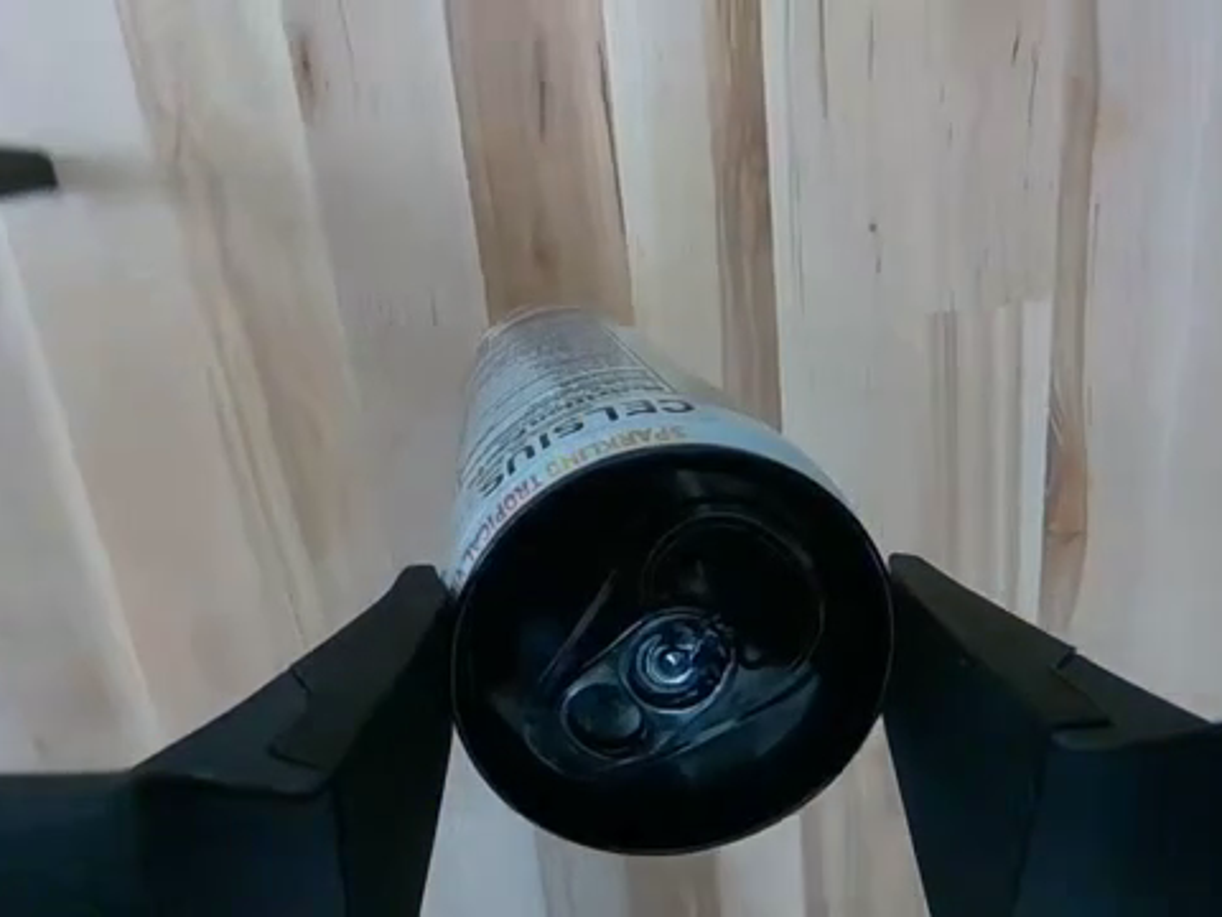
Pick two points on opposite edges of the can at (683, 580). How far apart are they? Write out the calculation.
Real span ≈ 5.0 cm
Edges: (446, 580), (887, 580)
Span in the image = 887 − 446 = 441 px
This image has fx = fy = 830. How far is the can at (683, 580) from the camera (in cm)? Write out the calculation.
Distance = focal length × real span / span in the image = 830 × 5.0 / 441 = 9.4 cm
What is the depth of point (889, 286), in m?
0.256
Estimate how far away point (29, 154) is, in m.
0.224
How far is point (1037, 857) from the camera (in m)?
0.063
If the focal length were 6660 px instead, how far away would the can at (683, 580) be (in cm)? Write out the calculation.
Distance = focal length × real span / span in the image = 6660 × 5.0 / 441 = 75.5 cm
